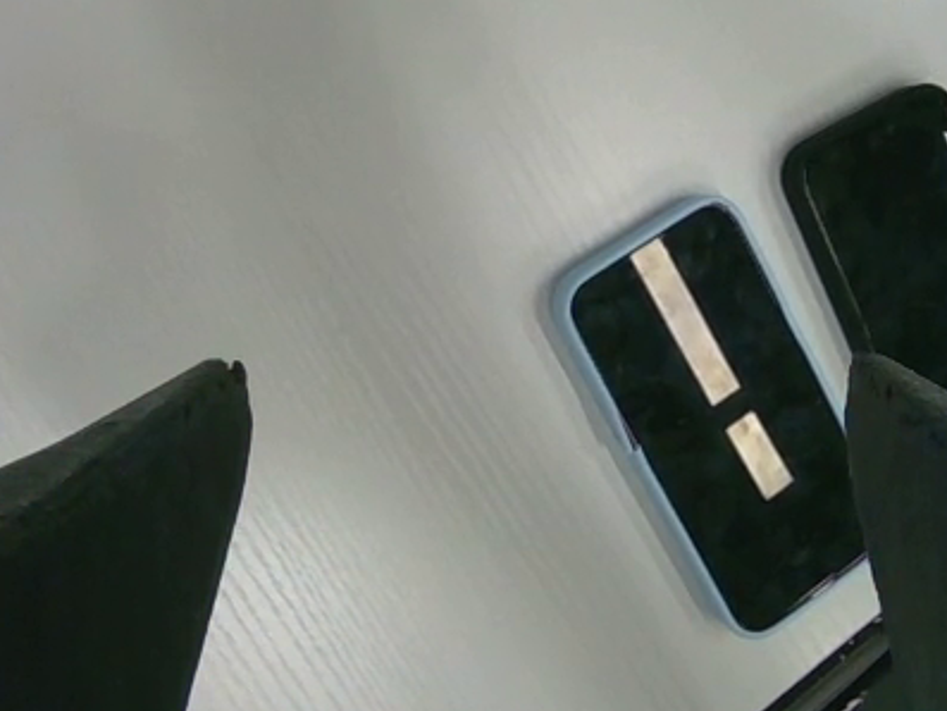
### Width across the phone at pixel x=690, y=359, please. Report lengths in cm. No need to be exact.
7

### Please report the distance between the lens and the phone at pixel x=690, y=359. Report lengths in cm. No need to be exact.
35

